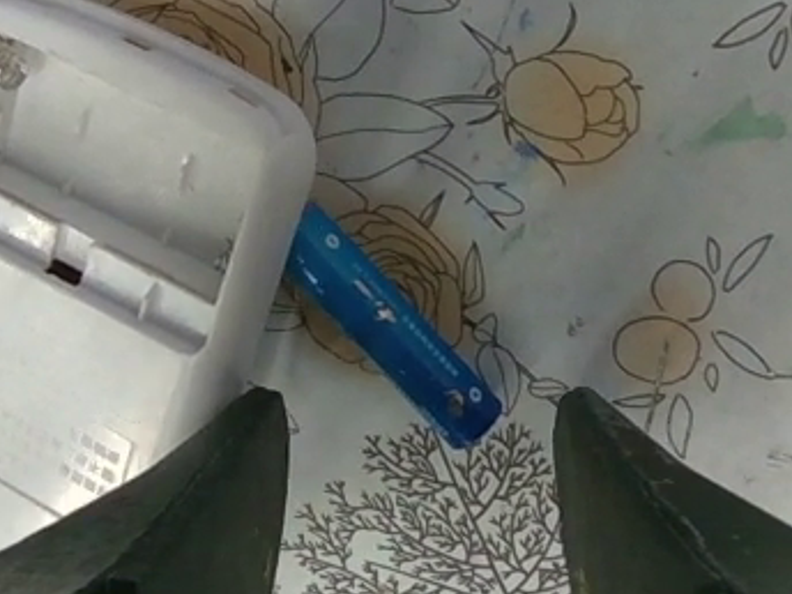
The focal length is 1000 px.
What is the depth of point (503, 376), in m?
0.154
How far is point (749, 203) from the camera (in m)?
0.141
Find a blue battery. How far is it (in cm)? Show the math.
Pixel: (394, 328)
Endpoints: (296, 233), (490, 432)
Apparent size = √((490 - 296)² + (432 - 233)²) = 278 px
Actual size ≈ 4.1 cm
Depth = focal length · actual size / apparent size = 1000 · 4.1 / 278 = 14.7 cm
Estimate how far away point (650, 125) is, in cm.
13.9
